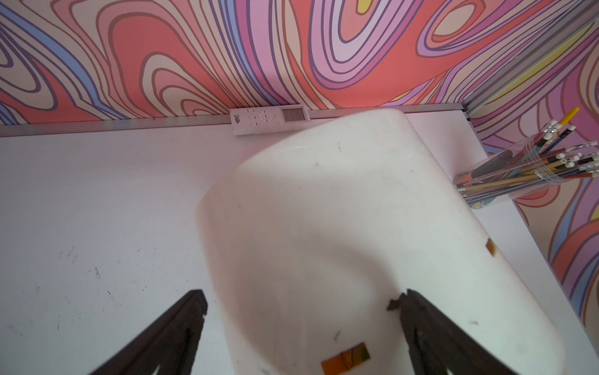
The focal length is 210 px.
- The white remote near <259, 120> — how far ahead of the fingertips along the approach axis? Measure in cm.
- I'd say 34.0 cm.
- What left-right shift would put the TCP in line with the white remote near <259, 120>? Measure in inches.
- Close to 3.1 in to the left.
